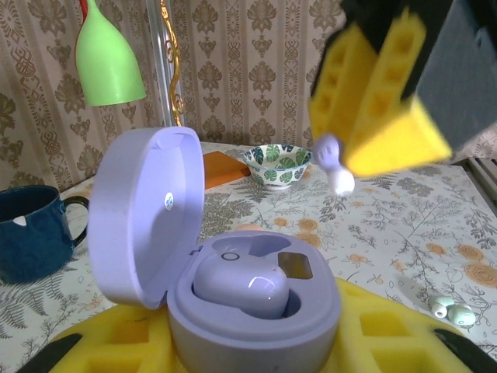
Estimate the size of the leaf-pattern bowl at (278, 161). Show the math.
True span ≈ 9.4 cm
Edges: (249, 167), (306, 167)
Apparent span = 306 - 249 = 57 px
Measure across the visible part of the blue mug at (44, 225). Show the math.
True span ≈ 11.0 cm
Edges: (44, 186), (44, 277)
Apparent span = 277 - 186 = 91 px
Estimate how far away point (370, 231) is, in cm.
41.6
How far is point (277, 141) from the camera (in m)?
0.788
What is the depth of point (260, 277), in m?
0.063
